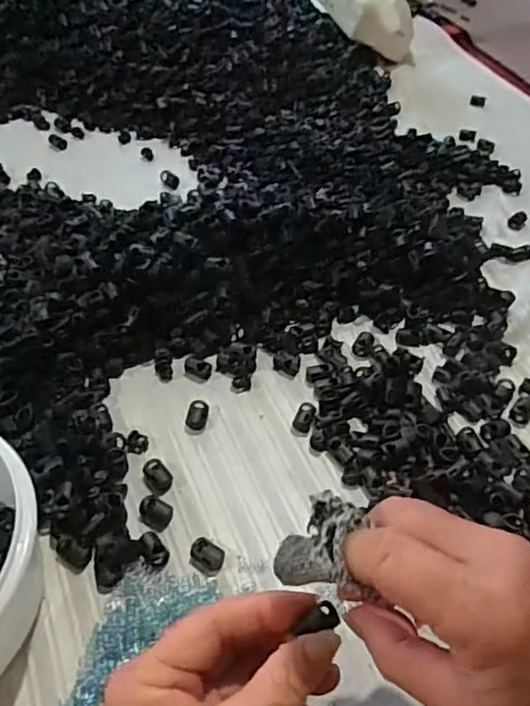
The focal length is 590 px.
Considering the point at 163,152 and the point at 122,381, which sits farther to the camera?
the point at 163,152

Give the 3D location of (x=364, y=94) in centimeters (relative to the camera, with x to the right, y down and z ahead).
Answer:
(12.3, -31.7, 74.1)

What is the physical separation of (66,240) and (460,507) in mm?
362

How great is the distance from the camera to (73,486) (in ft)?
1.165

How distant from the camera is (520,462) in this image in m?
0.382

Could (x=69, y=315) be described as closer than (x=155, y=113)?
Yes

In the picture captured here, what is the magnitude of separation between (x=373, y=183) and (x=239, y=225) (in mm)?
161

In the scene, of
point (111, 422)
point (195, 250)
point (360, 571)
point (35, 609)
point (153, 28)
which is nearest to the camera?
point (360, 571)

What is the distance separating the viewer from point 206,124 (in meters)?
0.664

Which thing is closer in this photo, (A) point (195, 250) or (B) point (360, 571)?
(B) point (360, 571)

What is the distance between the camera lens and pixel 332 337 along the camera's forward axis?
0.468 m

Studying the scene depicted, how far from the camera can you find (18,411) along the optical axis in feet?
1.269

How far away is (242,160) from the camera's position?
623 mm

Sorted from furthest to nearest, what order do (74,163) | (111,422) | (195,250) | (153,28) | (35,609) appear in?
(153,28) → (74,163) → (195,250) → (111,422) → (35,609)

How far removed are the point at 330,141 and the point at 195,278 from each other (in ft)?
0.845

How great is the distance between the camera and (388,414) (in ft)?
1.354

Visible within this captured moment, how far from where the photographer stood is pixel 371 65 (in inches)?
31.19

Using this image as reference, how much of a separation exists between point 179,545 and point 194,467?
55 millimetres

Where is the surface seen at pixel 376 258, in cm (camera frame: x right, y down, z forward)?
(9.3, -7.8, 49.3)

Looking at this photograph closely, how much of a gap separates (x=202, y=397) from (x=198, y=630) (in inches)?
8.57

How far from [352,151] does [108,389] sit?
363 mm

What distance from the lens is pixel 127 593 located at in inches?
13.01

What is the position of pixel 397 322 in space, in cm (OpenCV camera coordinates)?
(10.7, -2.5, 47.4)
